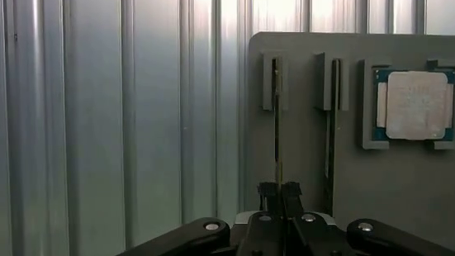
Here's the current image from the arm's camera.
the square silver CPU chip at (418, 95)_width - 43 mm.
